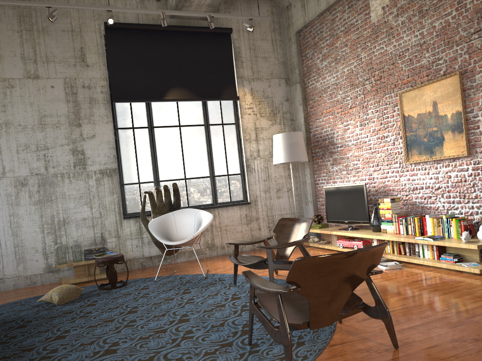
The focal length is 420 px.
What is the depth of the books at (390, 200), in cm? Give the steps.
Endpoints: (378, 201), (400, 199)
Physical span ≈ 33.2 cm
Span in the image = √((400 − 378)² + (201 − 199)²) = 22 px
Depth = focal length × physical span ÷ span in the image = 420 × 33.2 ÷ 22 = 633.8 cm
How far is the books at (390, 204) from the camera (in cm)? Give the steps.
Endpoints: (379, 205), (399, 203)
Physical span ≈ 30.5 cm
Span in the image = √((399 − 379)² + (205 − 203)²) = 20 px
Depth = focal length × physical span ÷ span in the image = 420 × 30.5 ÷ 20 = 640.5 cm
